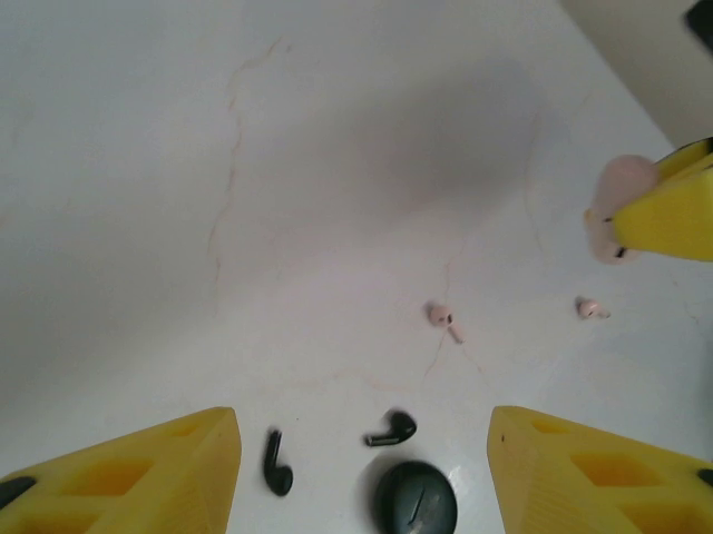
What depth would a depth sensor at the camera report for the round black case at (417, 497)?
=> I'd say 23.7 cm.
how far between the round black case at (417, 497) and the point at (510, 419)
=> approx 18.3 cm
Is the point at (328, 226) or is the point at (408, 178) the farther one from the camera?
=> The point at (408, 178) lies farther out.
